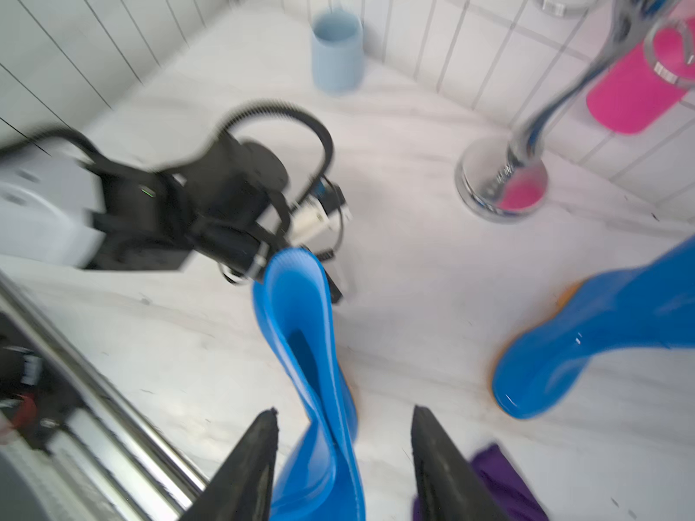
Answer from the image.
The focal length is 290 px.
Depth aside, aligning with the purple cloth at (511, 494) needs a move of 19 centimetres to the right and 30 centimetres down.
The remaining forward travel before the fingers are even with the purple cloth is 13 centimetres.
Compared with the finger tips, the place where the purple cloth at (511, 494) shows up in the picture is lower.
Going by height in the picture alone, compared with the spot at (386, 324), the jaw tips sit lower.
